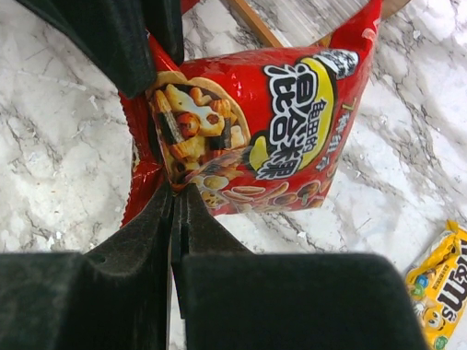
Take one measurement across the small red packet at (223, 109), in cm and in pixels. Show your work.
Physical size ≈ 9.0 cm
Edge pixels: (127, 116), (359, 100)
Size in pixels = sqrt((359 - 127)^2 + (116 - 100)^2) = 233 px
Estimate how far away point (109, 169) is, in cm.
40.0
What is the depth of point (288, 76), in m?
0.117
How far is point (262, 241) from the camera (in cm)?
37.2
